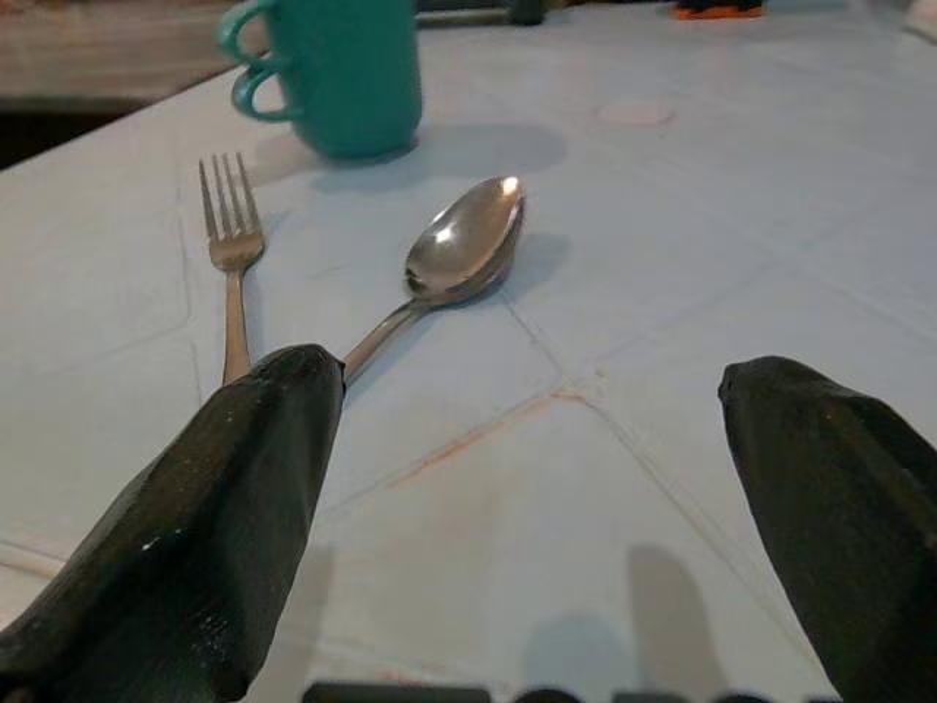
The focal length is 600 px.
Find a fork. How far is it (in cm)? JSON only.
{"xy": [236, 248], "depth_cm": 26.3}
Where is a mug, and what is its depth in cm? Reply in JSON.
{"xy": [343, 59], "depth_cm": 29.2}
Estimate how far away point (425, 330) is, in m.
0.217
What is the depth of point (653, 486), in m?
0.157
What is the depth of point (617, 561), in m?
0.142
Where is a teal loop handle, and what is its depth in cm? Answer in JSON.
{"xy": [249, 81], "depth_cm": 28.7}
